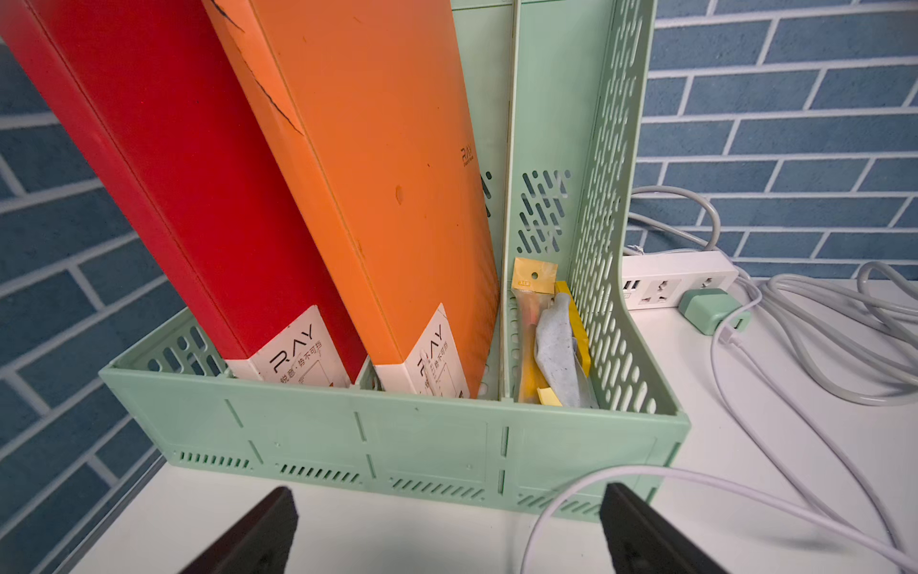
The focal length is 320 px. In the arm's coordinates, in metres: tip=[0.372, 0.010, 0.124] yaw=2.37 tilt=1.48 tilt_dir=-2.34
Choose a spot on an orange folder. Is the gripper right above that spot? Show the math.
Orange folder: pixel (349, 70)
Going straight down, the gripper lands: below the image
Gap right in the image ≈ -0.041 m
Gap up in the image ≈ 0.121 m
Image right, in the arm's axes = (cos(yaw), sin(yaw)) = (cos(2.37), sin(2.37)) = (-0.717, 0.697)
Image up, in the arm's axes = (-sin(yaw), cos(yaw)) = (-0.697, -0.717)
Move = gap right × image right + gap up × image up = -0.041 × (-0.717, 0.697) + 0.121 × (-0.697, -0.717) = (-0.055, -0.115) m
Target = tip + move = (0.372, 0.010) + (-0.055, -0.115) = (0.317, -0.105) m
Distance to move = √((-0.055)² + (-0.115)²) = 0.127 m
Lined up (within 0.02 m)? 0.127 ≥ 0.02, so no
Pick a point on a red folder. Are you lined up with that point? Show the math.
Red folder: pixel (129, 70)
Going straight down, the gripper lands: below the image
Gap right in the image ≈ -0.130 m
Gap up in the image ≈ 0.109 m
Image right, in the arm's axes = (cos(yaw), sin(yaw)) = (cos(2.37), sin(2.37)) = (-0.717, 0.697)
Image up, in the arm's axes = (-sin(yaw), cos(yaw)) = (-0.697, -0.717)
Move = gap right × image right + gap up × image up = -0.130 × (-0.717, 0.697) + 0.109 × (-0.697, -0.717) = (0.017, -0.169) m
Target = tip + move = (0.372, 0.010) + (0.017, -0.169) = (0.389, -0.159) m
Distance to move = √(0.017² + (-0.169)²) = 0.170 m
Lined up (within 0.02 m)? 0.170 ≥ 0.02, so no
